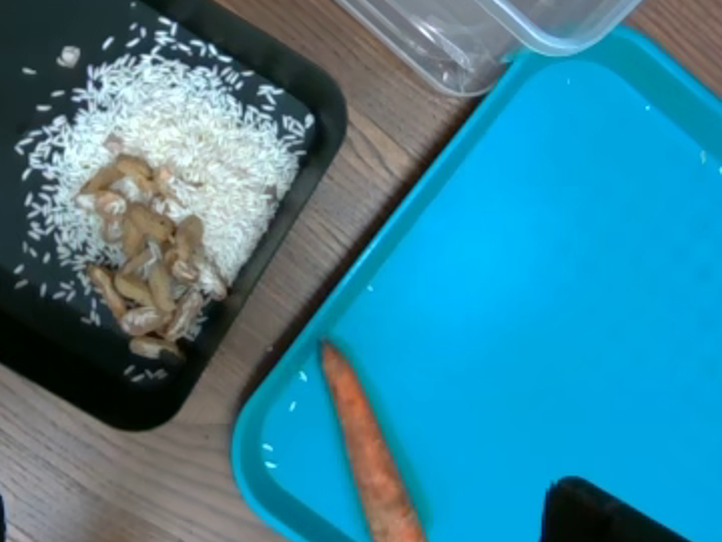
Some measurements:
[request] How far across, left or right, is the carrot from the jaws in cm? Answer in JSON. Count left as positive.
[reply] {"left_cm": -5.3}
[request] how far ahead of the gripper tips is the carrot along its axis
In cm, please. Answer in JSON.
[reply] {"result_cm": 17.0}
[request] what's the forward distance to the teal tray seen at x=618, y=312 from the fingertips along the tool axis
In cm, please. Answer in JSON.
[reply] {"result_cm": 22.5}
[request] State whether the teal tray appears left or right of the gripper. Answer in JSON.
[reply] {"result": "right"}
